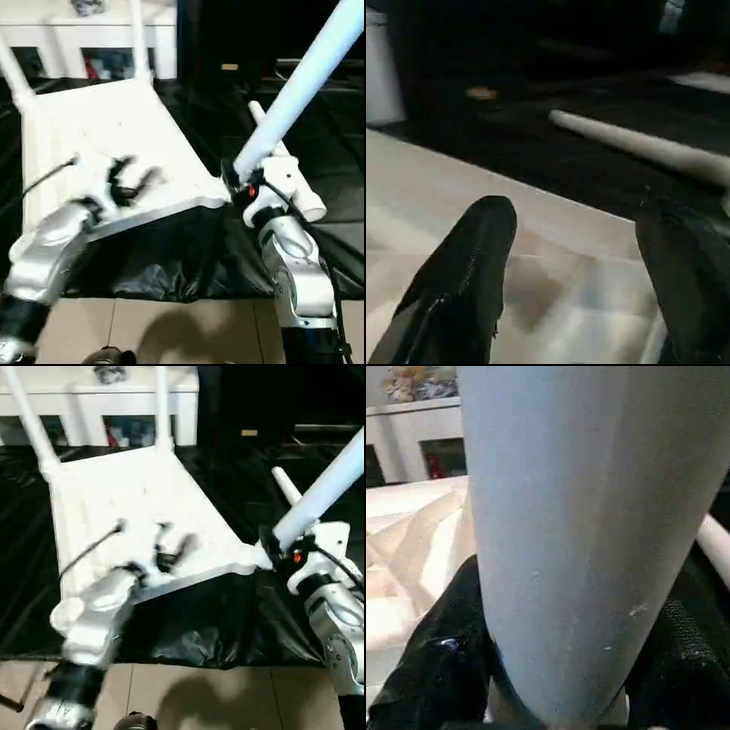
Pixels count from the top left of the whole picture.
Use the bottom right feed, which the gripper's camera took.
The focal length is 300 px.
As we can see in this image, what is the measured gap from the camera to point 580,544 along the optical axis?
0.049m

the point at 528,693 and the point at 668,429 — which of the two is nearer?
the point at 668,429

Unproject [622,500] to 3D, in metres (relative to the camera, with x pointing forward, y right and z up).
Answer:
(0.045, 0.011, 0.007)

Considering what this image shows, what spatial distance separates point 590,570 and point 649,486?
0.054 feet

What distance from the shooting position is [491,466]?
1.89 inches

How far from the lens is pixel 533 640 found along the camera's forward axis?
0.063 metres

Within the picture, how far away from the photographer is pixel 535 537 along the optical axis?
5.0 centimetres

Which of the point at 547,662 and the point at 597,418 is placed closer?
the point at 597,418

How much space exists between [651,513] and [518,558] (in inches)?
0.92

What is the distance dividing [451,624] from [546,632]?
0.023 m

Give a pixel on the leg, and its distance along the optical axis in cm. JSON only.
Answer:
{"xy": [592, 540], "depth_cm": 4.8}

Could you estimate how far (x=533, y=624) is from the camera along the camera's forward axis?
0.061 meters

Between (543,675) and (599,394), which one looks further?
(543,675)

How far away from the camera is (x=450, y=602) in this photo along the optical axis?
7.4 centimetres

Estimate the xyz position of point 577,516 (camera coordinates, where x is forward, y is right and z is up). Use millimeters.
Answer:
(46, 4, 5)

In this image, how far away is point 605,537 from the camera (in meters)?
0.048

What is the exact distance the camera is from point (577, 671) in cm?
6.6

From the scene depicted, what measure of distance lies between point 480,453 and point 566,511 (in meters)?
0.017
